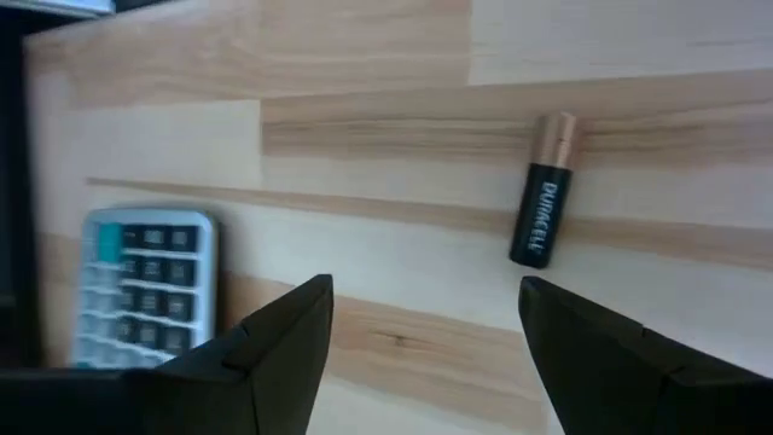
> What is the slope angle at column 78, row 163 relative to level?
0 degrees
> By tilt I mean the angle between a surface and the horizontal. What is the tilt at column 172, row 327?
6 degrees
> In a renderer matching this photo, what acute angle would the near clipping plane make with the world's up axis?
62 degrees
